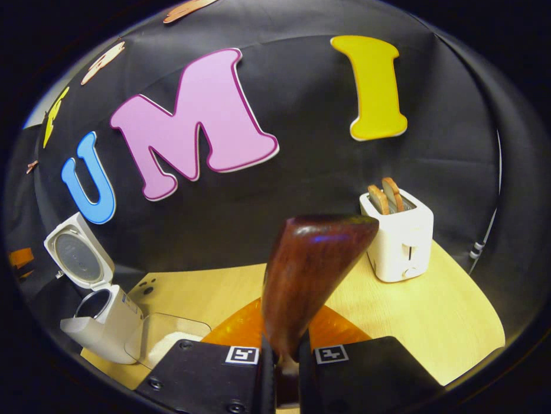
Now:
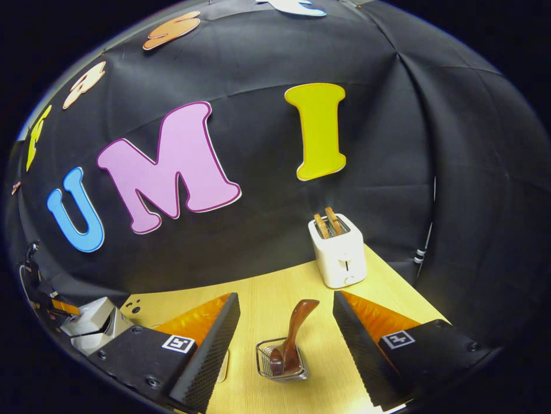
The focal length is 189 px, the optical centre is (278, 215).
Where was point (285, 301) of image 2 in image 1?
hidden
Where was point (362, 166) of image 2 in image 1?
[423, 135]
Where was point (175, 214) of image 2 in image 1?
[193, 175]
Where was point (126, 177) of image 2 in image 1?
[139, 134]
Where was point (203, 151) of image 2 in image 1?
[231, 98]
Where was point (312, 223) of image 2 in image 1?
[365, 197]
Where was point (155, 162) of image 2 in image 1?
[172, 114]
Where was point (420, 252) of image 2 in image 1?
[478, 245]
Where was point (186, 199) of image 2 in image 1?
[208, 154]
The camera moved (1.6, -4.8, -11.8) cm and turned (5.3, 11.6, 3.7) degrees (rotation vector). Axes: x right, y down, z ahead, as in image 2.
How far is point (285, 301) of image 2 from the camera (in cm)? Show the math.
Same point in image 1: hidden, so can't triangulate
Depth: about 50.3 cm
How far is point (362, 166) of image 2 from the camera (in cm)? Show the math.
Same point in image 1: (423, 135)
Lens distortion: too large to triangulate
Depth: about 51.7 cm
